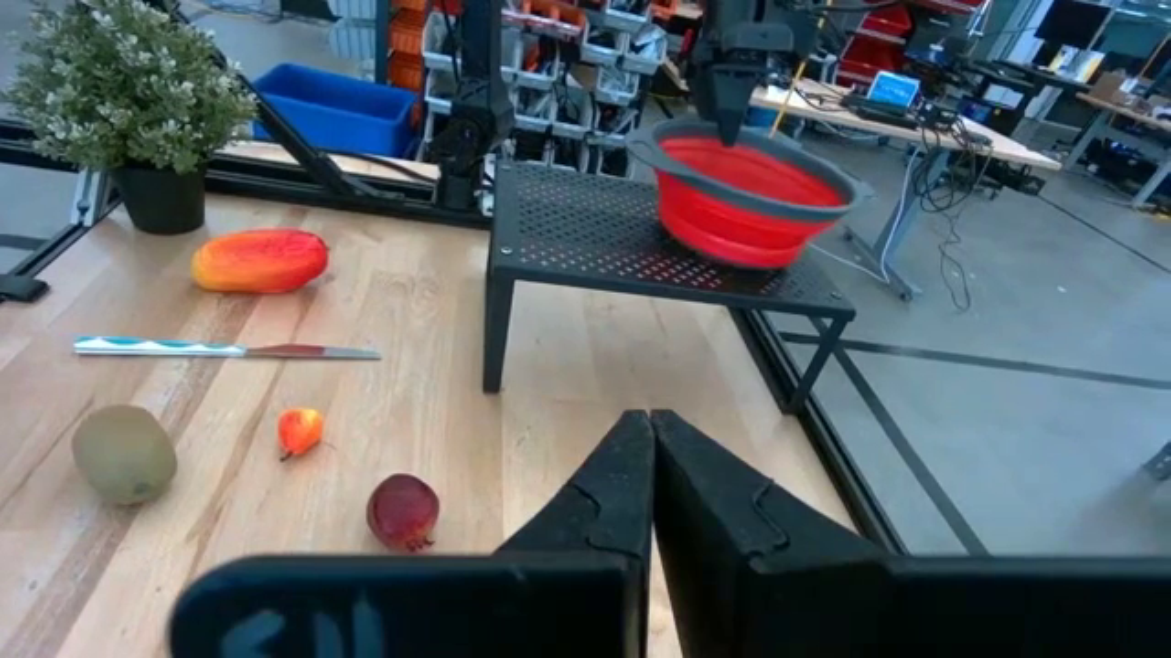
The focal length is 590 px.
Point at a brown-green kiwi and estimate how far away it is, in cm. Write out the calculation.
Location: (123, 450)
Edge pixels: (96, 412), (154, 498)
Apparent size = √((154 - 96)² + (498 - 412)²) = 104 px
True size ≈ 6.7 cm
Depth = focal length · true size / apparent size = 590 · 6.7 / 104 = 38.0 cm
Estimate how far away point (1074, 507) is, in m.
1.922
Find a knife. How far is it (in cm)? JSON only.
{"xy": [92, 346], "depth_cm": 46.6}
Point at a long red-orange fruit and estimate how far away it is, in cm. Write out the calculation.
Location: (266, 258)
Edge pixels: (260, 229), (260, 291)
Apparent size = 291 - 229 = 62 px
True size ≈ 5.9 cm
Depth = focal length · true size / apparent size = 590 · 5.9 / 62 = 56.1 cm
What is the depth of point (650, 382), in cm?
59.7
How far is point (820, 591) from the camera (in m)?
0.042
